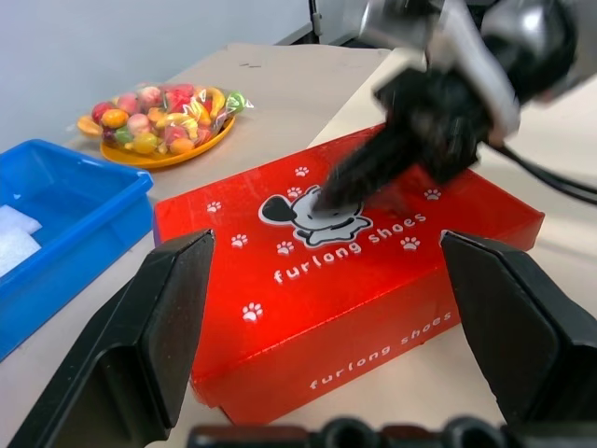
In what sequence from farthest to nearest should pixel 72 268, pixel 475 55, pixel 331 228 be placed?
pixel 72 268 > pixel 331 228 > pixel 475 55

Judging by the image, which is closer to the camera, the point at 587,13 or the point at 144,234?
the point at 587,13

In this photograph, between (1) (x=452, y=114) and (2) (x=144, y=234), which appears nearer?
(1) (x=452, y=114)

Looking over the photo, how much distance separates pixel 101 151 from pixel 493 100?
0.470 meters

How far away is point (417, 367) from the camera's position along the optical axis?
22.2cm

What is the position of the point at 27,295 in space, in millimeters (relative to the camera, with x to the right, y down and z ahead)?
(-204, 53, 277)

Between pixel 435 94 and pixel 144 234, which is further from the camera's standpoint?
pixel 144 234

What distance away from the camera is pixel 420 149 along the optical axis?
19.6 centimetres

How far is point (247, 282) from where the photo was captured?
187mm

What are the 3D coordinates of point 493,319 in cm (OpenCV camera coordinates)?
(4.2, 2.0, 7.7)

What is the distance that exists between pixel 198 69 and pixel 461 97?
62.8 cm

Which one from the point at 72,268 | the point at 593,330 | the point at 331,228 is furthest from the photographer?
the point at 72,268

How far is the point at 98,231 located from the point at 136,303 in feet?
0.940

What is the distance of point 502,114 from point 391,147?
0.054 m

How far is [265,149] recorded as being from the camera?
1.439ft

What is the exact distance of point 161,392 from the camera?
0.065 metres

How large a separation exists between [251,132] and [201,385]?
37.5cm

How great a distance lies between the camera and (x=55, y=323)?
0.293 meters

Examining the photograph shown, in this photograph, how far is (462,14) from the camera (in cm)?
14.7

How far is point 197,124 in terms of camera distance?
0.439 metres

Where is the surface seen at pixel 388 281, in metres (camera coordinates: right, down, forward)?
(0.044, 0.027, 0.177)

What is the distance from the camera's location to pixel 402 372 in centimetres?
22.0

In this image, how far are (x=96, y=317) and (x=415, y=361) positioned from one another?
8.04 inches
